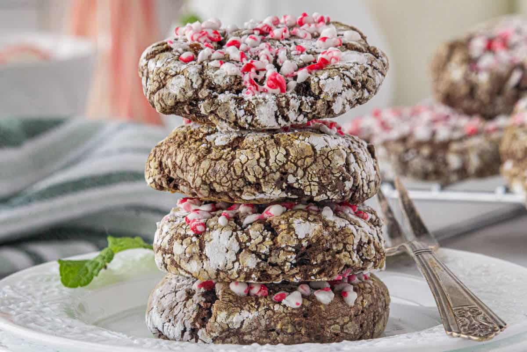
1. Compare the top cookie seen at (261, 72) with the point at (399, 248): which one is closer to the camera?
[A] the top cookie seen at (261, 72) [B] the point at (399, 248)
A
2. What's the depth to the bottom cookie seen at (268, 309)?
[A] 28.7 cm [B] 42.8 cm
A
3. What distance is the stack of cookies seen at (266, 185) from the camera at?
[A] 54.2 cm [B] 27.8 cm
B
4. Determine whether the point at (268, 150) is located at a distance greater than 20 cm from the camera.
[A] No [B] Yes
B
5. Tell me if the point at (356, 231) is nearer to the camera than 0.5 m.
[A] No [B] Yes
B
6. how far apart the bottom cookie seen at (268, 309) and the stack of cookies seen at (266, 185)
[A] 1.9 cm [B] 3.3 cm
B
